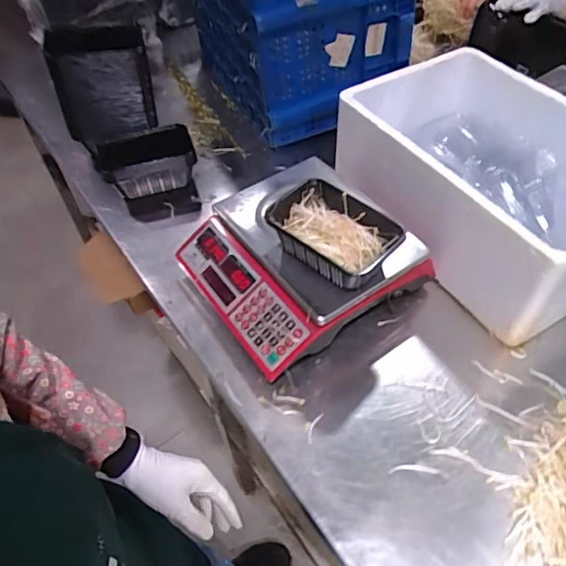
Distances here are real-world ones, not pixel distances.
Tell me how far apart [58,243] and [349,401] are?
1.56m

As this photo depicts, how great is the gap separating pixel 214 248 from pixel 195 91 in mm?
614

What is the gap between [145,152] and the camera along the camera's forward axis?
0.98 metres

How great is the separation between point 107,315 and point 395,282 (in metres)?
1.35

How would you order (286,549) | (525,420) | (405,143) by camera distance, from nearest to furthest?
(525,420)
(405,143)
(286,549)

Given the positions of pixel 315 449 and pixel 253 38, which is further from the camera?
pixel 253 38

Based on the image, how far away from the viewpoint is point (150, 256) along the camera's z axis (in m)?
0.88

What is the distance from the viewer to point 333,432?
66.3 centimetres

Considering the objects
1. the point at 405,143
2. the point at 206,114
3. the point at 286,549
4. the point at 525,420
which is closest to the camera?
the point at 525,420

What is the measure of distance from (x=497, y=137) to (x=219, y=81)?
683 mm

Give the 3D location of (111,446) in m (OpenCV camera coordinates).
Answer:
(-0.176, 0.168, 0.497)

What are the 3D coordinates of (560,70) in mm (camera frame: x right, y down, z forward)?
(622, -477, 1084)

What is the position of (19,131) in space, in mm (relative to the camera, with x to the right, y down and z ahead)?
(-1254, -723, 2304)

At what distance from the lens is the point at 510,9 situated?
103.3cm

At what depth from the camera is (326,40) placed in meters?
0.94

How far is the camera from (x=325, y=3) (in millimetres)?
862

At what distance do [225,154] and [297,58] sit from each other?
261 millimetres

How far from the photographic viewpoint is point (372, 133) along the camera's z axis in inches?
31.21

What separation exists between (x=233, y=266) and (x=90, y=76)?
0.48 metres

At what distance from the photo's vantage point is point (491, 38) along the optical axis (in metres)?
1.08

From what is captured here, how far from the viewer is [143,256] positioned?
2.926 ft

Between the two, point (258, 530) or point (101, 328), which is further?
point (101, 328)

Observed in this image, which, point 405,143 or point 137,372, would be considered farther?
point 137,372
